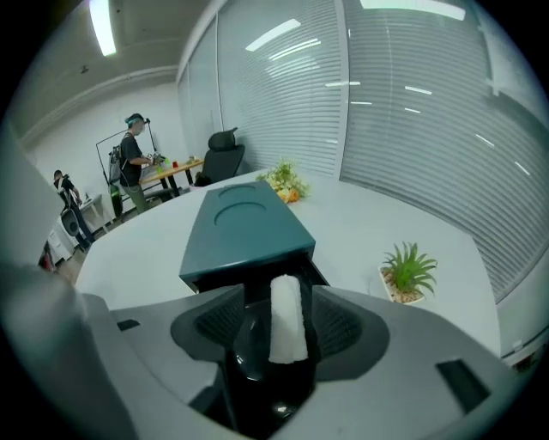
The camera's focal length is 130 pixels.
Operator: Looking at this photo, what's the depth of the spot at pixel 277,285 in centimetres?
Robot: 13.1 centimetres
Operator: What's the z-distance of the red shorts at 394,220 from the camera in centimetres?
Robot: not in view
Operator: Estimate depth: the small white roll. Report lengths in centimetres.
Robot: 10.1 centimetres
Operator: Locate any box with one point.
Robot: 244,228
